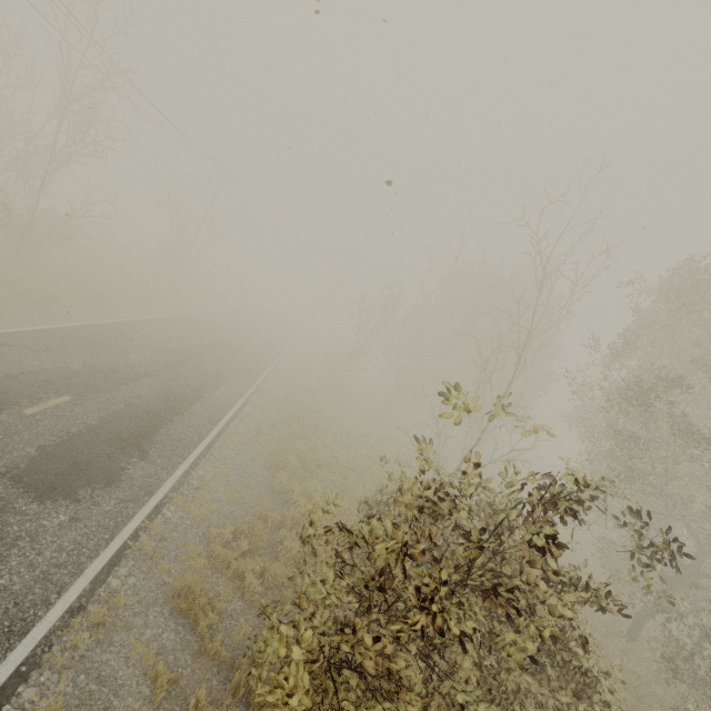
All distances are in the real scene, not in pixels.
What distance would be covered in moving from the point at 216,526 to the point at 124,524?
2.03m

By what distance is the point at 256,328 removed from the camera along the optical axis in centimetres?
3394

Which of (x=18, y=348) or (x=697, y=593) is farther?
(x=697, y=593)

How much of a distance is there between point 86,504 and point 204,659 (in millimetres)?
3674

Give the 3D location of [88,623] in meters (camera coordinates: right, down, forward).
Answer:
(-4.01, 4.03, 5.34)

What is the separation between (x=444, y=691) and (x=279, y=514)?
6.61 metres

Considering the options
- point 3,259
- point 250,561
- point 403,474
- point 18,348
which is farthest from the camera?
point 3,259

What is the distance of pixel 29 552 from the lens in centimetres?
564

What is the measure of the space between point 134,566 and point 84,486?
208 cm

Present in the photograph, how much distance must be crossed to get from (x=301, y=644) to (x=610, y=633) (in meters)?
15.3

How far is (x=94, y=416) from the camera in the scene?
31.2ft

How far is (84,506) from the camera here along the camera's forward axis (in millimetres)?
6922

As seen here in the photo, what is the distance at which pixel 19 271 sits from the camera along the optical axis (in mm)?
16281

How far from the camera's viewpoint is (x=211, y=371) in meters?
17.1

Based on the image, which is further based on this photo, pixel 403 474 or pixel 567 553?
pixel 567 553

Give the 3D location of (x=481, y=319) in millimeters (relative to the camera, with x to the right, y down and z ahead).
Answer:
(9926, -2842, 27984)

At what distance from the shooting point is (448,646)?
421cm

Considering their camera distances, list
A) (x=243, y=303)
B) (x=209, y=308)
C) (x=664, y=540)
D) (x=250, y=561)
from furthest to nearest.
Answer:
1. (x=243, y=303)
2. (x=209, y=308)
3. (x=250, y=561)
4. (x=664, y=540)

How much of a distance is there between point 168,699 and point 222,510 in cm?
425

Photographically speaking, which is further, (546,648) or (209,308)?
(209,308)

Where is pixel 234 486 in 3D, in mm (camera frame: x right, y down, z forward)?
(-3491, 3781, 10297)
